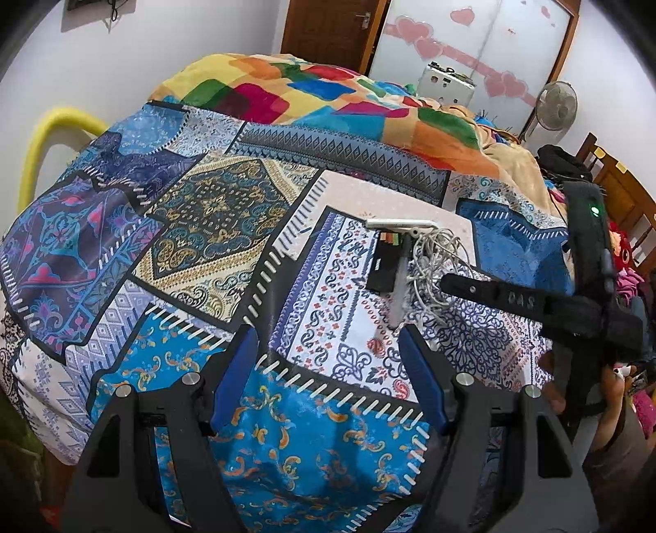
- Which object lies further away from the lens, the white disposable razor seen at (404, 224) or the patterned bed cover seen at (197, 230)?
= white disposable razor
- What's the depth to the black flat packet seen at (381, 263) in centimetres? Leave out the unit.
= 23.9
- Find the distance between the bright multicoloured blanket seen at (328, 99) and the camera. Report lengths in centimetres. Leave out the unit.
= 48.3
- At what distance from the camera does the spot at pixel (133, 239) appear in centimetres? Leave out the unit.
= 20.7
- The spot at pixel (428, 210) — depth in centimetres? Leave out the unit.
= 31.0
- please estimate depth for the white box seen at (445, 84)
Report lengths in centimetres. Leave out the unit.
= 119.8
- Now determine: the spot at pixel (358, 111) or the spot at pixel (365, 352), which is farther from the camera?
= spot at pixel (358, 111)
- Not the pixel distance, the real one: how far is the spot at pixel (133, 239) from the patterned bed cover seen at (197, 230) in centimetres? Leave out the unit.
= 7.7
